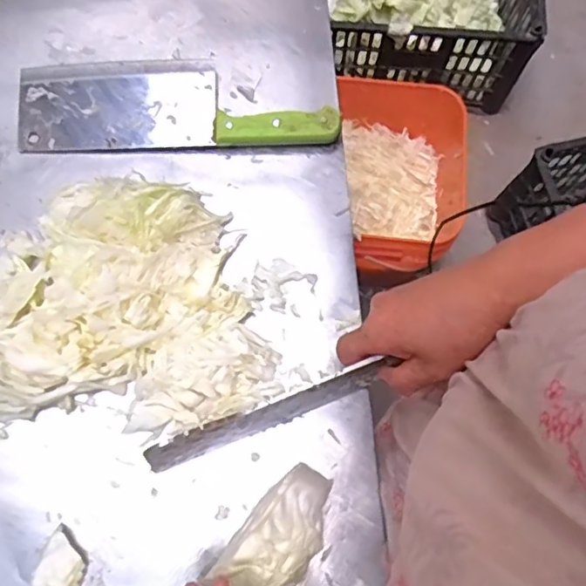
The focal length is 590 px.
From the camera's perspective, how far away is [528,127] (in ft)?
4.58

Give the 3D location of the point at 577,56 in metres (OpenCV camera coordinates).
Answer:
(0.681, -0.567, 1.409)

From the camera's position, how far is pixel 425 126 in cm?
112.9

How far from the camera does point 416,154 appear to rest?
1.15 metres

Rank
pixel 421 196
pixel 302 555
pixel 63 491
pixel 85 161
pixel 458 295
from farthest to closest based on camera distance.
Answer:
pixel 421 196 > pixel 85 161 > pixel 63 491 > pixel 302 555 > pixel 458 295

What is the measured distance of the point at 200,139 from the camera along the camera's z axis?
0.53 m

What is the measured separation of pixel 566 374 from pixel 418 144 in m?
1.00

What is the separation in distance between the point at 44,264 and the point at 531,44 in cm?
103.6

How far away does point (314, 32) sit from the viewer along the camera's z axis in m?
0.56

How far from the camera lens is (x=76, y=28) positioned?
0.55 meters

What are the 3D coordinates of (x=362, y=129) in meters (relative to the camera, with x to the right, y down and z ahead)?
(0.135, -0.319, 1.147)

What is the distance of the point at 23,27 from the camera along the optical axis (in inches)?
21.70

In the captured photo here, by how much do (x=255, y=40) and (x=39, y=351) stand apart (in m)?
0.34

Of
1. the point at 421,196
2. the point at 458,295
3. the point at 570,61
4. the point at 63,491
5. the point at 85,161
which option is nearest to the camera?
the point at 458,295

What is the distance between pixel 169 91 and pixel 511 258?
1.142 ft

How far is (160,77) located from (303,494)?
38.7cm

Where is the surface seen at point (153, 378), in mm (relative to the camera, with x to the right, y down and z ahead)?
(-110, 67, 467)

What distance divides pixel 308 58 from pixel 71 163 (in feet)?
0.79

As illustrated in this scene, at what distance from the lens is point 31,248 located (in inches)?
19.18

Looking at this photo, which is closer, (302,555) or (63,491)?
(302,555)

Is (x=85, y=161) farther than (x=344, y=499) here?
Yes

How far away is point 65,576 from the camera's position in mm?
444
